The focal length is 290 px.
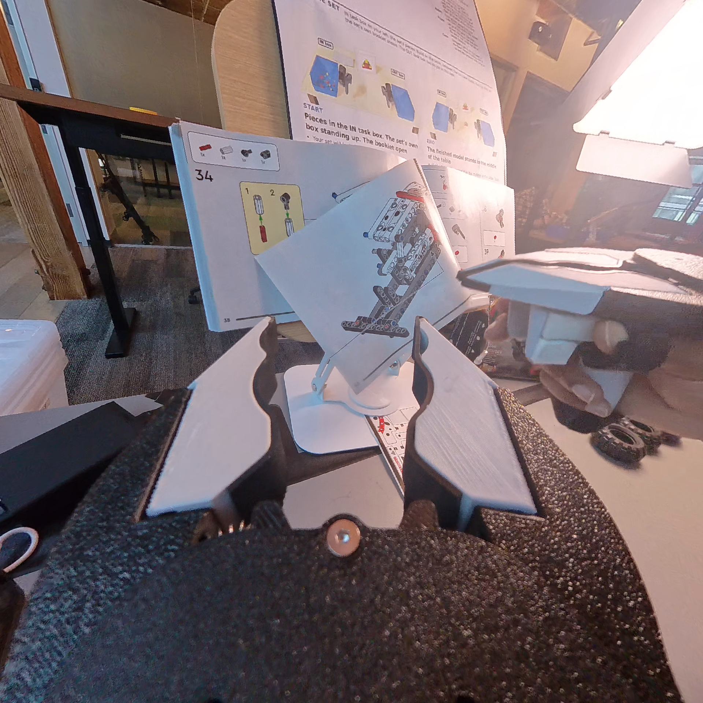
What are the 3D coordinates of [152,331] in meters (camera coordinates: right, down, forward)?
(-1.163, -0.114, 1.723)

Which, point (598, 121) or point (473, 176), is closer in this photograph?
point (473, 176)

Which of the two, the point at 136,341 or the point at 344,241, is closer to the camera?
the point at 344,241

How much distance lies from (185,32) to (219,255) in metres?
3.613

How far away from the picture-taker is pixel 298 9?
0.208 m

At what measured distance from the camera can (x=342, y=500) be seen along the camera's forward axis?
282 millimetres

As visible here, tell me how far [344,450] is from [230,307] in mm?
205

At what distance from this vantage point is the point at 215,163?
186mm

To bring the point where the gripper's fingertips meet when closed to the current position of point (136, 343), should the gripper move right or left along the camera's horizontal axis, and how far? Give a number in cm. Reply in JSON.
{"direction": "left", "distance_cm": 117.0}

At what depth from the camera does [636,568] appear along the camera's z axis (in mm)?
52

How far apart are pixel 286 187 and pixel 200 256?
78mm

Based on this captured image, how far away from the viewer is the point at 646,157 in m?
0.477

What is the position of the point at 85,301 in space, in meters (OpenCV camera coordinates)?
(-1.705, -0.320, 1.890)

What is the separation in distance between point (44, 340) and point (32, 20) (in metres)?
2.935

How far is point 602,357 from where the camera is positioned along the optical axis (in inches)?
6.39

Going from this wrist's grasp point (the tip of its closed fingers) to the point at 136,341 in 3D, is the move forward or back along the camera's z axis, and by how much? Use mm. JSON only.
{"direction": "forward", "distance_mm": 1472}

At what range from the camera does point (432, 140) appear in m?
0.290

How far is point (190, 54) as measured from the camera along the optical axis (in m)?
2.480

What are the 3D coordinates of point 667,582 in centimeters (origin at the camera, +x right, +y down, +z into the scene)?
(27.8, 20.3, 26.0)

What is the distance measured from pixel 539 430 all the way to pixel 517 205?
553 millimetres

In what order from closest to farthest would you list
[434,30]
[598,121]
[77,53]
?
[434,30]
[598,121]
[77,53]

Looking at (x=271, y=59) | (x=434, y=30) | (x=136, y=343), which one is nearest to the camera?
(x=271, y=59)

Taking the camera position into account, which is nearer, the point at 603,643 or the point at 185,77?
the point at 603,643

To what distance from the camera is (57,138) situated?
2.341 metres

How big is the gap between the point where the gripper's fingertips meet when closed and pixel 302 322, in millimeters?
88

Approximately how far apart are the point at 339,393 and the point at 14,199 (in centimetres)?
226.5

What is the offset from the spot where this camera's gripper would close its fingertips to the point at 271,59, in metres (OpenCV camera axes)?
(-0.055, -0.185, 0.049)
